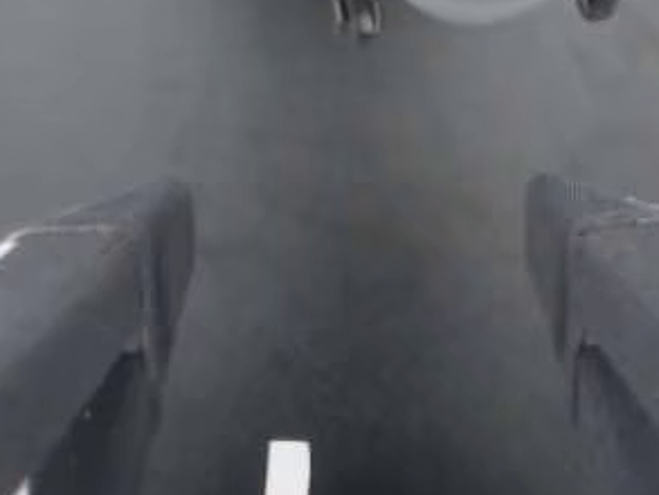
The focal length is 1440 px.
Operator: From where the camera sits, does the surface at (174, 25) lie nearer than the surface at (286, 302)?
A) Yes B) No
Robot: B
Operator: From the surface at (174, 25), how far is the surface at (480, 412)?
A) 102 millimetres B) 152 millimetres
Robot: B
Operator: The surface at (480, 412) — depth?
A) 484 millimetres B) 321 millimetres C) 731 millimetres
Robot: B
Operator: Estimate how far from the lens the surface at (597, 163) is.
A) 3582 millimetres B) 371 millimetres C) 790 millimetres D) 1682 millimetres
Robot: B
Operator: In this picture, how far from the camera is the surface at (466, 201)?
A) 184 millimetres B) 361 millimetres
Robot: B
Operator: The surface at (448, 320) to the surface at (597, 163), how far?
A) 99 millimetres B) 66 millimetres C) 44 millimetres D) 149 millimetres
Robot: B
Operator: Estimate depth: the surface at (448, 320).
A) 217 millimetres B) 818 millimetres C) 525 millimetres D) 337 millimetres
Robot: D
